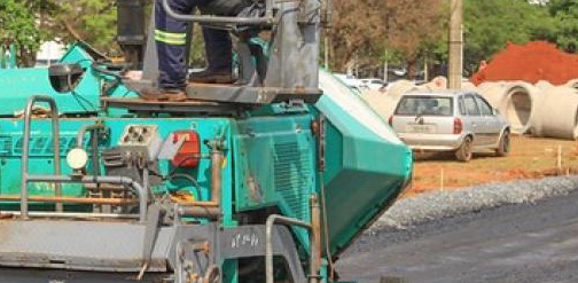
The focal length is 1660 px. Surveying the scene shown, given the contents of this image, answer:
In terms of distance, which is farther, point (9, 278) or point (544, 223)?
point (544, 223)

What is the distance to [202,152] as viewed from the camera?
7847 mm

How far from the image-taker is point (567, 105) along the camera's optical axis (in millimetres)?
40287

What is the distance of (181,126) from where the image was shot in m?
7.90

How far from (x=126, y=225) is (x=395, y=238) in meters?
13.2

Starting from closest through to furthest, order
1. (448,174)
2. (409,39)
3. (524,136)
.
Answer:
(448,174), (524,136), (409,39)

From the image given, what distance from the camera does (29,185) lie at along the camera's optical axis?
8244 millimetres

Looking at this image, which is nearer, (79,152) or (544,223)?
(79,152)

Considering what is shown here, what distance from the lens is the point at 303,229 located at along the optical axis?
8.91m

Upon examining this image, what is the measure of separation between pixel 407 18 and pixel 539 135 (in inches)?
1485

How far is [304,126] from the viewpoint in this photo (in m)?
9.10

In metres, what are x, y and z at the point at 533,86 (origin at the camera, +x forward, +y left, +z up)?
(42.73, -6.18, 1.39)

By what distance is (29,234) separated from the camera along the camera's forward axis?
716 centimetres

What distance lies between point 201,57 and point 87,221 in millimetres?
2412

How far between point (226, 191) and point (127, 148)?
2.59 feet

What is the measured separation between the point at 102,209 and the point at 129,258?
94 cm

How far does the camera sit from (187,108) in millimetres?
8205

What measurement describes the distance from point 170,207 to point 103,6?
5016 centimetres

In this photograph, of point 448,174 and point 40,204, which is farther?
point 448,174

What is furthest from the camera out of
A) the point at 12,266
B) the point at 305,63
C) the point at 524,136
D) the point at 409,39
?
the point at 409,39

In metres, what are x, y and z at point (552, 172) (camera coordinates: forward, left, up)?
(32.31, -5.02, -0.59)

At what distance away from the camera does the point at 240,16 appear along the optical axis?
8.39 meters

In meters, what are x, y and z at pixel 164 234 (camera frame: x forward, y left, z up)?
(7.05, 0.53, -0.39)
